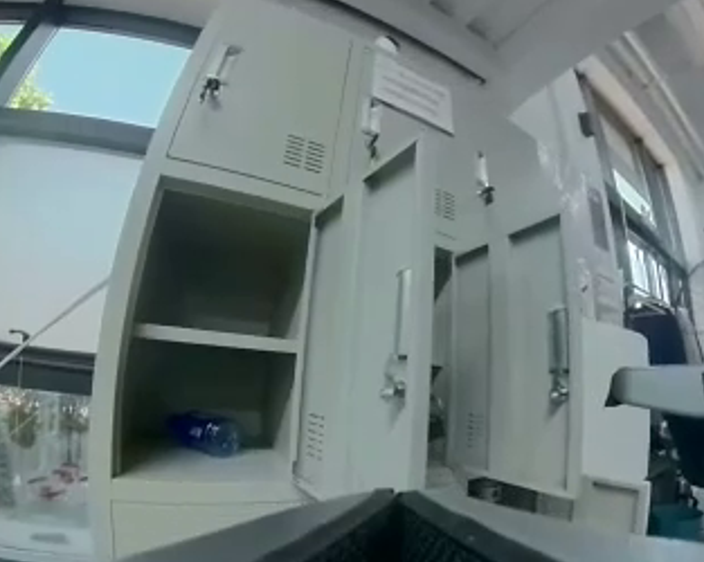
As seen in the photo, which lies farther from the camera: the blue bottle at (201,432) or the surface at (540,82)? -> The surface at (540,82)
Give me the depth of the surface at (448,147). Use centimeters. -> 74.6 centimeters
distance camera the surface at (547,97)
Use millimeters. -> 2101 millimeters
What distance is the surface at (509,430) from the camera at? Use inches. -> 18.0 inches
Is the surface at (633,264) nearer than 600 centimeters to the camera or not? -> Yes
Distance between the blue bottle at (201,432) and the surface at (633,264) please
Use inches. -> 152.8 inches
